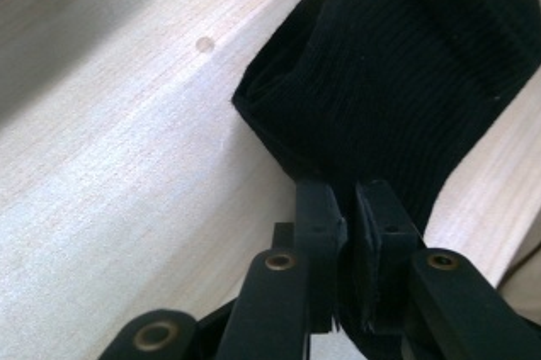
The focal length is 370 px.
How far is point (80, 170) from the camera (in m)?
0.115
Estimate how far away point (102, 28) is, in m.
0.122
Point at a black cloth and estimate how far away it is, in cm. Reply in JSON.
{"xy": [402, 56], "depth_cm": 11.7}
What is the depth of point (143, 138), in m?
0.122
